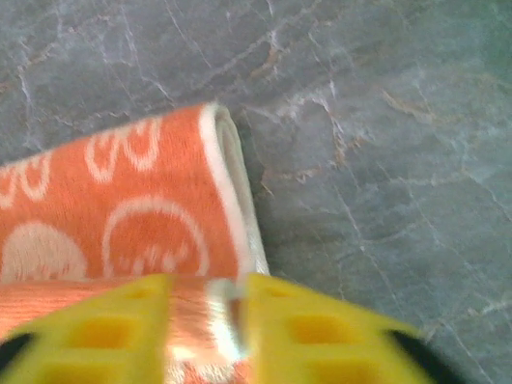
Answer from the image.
- Euclidean distance to the towel at x=146, y=196 from fingertips: 2.2 inches
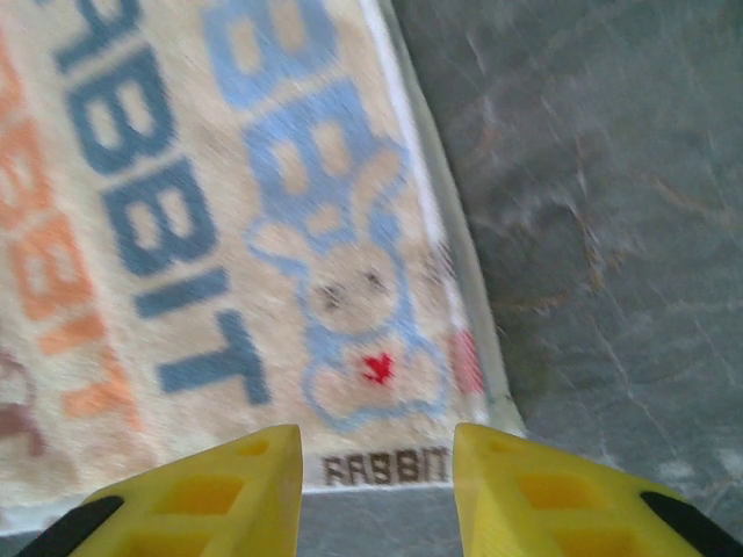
- Euclidean distance to the towel at x=230, y=261 from fingertips: 3.4 inches
